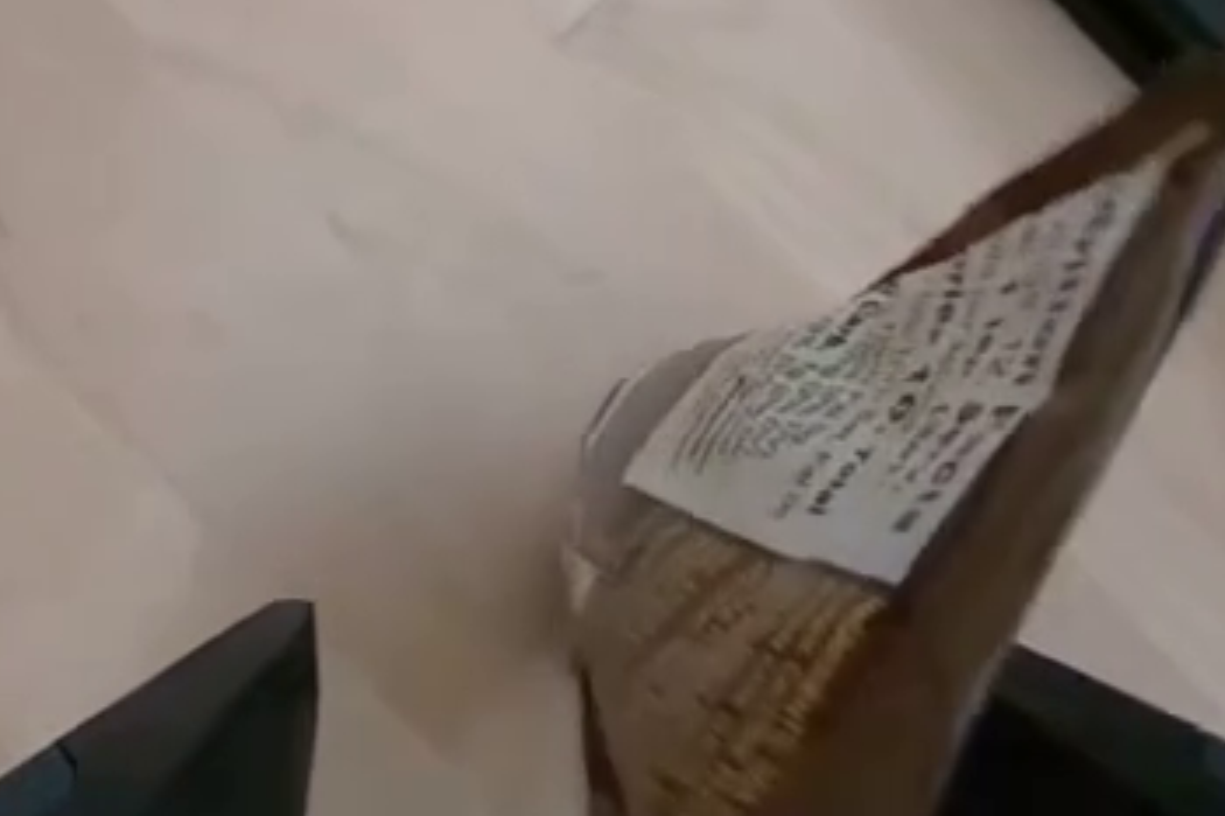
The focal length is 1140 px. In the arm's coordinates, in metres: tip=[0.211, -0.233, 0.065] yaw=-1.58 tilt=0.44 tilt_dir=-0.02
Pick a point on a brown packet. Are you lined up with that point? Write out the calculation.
Brown packet: at (887, 590)
Spot straight below the gripper: (582, 645)
Offset right in the image ≈ 0.016 m
Offset up in the image ≈ 0.007 m
Image right, in the arm's axes = (cos(yaw), sin(yaw)) = (cos(-1.58), sin(-1.58)) = (-0.009, -1.000)
Image up, in the arm's axes = (-sin(yaw), cos(yaw)) = (1.000, -0.009)
Move = offset right · image right + offset up · image up = 0.016 · (-0.009, -1.000) + 0.007 · (1.000, -0.009) = (0.007, -0.016) m
New position = tip + move = (0.211, -0.233) + (0.007, -0.016) = (0.218, -0.249) m
Distance to move = √(0.007² + (-0.016)²) = 0.017 m
Lined up (within 0.02 m)? 0.017 < 0.02, so yes
